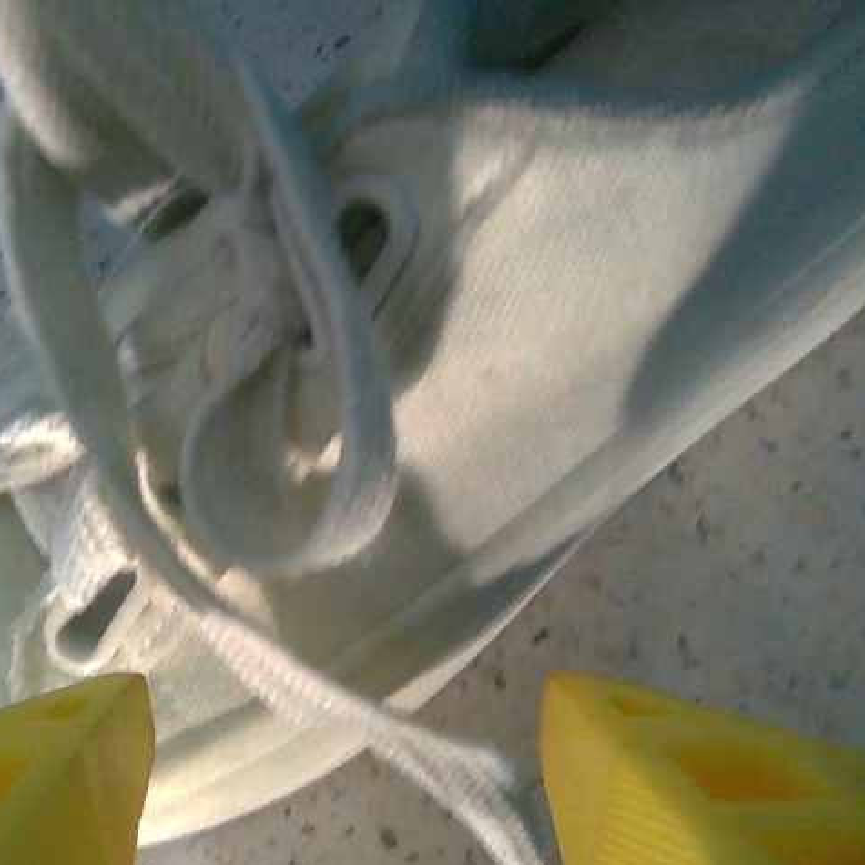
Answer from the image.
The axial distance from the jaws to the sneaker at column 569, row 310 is 15 millimetres.
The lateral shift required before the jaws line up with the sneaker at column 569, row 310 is 26 millimetres to the right.
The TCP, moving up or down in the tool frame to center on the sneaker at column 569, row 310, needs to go 49 millimetres up.
